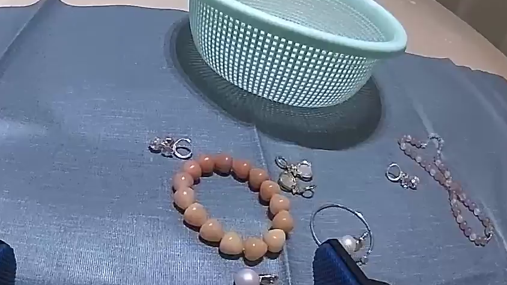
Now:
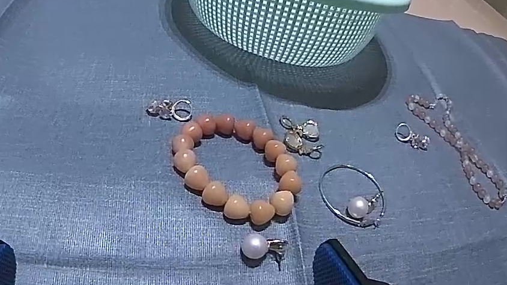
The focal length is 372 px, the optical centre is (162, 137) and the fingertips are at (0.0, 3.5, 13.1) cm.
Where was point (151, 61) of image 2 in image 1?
[155, 97]
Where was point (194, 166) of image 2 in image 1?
[193, 203]
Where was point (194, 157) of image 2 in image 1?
[193, 194]
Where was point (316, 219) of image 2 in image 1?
[306, 256]
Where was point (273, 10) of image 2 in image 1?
[274, 54]
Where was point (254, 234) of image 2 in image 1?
[247, 269]
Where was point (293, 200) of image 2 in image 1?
[285, 238]
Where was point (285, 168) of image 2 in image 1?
[278, 208]
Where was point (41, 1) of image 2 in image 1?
[49, 30]
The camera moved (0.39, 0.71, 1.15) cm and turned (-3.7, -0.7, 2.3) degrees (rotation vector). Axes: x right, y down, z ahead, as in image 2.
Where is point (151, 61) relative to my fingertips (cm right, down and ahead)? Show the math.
In image 1: (155, 97)
Lens distortion: too large to triangulate
Depth by eye ≈ 25.8 cm
Right of the camera = (x − centre x) × depth / focal length = (151 − 162) × 25.8 / 372 = -0.8 cm
Down from the camera = (y − centre y) × depth / focal length = (61 − 137) × 25.8 / 372 = -5.3 cm
Offset = (right, down, depth) − fingertips = (-0.8, -5.3, 25.8) − (0.0, 3.5, 13.1) = (-0.8, -8.8, 12.7) cm
Is that point where the fingertips would close? no
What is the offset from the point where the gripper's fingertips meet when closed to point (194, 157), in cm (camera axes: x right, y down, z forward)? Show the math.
In image 1: (193, 194)
Lens distortion: too large to triangulate
Depth by eye ≈ 19.0 cm
Right of the camera = (x − centre x) × depth / focal length = (194 − 162) × 19.0 / 372 = 1.6 cm
Down from the camera = (y − centre y) × depth / focal length = (157 − 137) × 19.0 / 372 = 1.0 cm
Offset = (right, down, depth) − fingertips = (1.6, 1.0, 19.0) − (0.0, 3.5, 13.1) = (1.6, -2.5, 5.9) cm
Is that point where the fingertips would close? no
